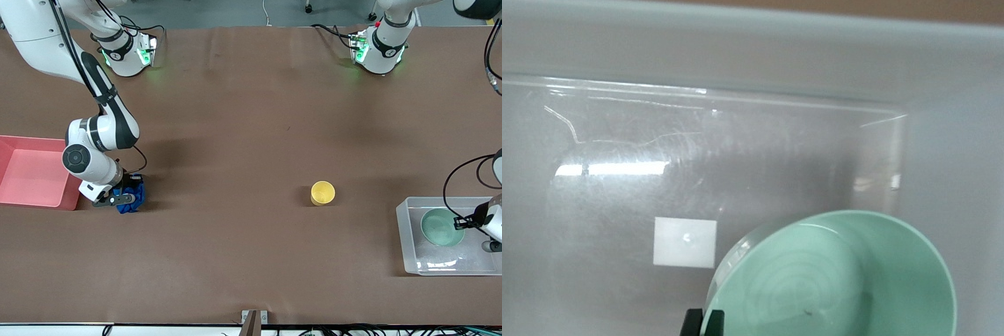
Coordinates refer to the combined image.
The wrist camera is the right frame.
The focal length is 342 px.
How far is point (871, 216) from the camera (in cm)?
15.5
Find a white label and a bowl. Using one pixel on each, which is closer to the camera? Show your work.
White label: pixel (685, 241), depth ≈ 24.8 cm
Bowl: pixel (844, 307), depth ≈ 19.5 cm
Depths: 19.5 < 24.8
Answer: bowl
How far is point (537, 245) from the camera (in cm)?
24.6
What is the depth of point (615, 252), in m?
0.25
